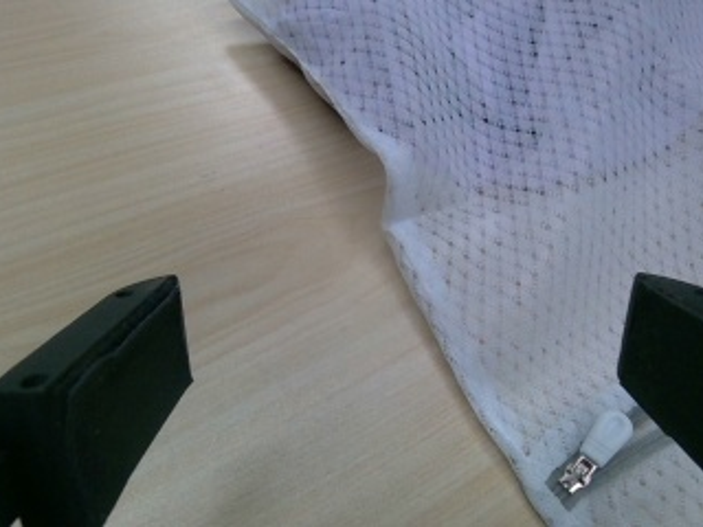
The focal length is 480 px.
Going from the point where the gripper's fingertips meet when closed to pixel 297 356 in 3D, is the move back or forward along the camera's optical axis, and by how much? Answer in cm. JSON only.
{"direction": "forward", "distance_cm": 5.1}

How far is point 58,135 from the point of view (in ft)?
0.67

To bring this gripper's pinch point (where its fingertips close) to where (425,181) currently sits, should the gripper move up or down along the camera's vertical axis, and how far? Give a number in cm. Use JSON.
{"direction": "up", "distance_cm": 3.9}

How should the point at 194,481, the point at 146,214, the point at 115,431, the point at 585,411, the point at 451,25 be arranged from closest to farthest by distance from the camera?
the point at 115,431, the point at 194,481, the point at 585,411, the point at 146,214, the point at 451,25

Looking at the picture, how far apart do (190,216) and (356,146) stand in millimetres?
83

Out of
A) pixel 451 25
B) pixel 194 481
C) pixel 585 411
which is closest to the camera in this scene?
pixel 194 481

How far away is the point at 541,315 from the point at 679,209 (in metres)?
0.09

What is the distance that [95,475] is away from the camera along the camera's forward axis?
64 millimetres

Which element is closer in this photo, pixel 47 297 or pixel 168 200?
pixel 47 297

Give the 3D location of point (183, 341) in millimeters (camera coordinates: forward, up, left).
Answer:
(92, -15, 33)

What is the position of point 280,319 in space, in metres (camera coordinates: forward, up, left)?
(0.170, -0.020, 0.025)

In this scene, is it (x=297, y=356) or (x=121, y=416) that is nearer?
(x=121, y=416)

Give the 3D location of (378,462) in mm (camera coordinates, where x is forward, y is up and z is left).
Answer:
(148, -62, -9)

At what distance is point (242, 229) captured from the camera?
0.621ft

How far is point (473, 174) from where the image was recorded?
0.20 meters

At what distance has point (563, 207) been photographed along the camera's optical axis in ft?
0.66

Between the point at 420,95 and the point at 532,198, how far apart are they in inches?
2.56

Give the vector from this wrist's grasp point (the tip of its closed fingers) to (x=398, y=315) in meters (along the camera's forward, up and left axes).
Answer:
(0.064, -0.013, -0.006)

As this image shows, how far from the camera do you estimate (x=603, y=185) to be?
210mm

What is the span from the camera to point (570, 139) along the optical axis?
0.21 meters

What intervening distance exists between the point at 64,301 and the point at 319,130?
129mm

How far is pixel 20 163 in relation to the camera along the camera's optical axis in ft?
0.64

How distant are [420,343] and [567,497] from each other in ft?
0.21

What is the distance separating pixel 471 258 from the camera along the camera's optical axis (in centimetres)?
18.3

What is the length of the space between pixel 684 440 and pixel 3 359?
18.4 centimetres

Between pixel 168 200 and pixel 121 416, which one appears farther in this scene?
pixel 168 200

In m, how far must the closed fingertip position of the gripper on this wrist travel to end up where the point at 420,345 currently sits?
0.06
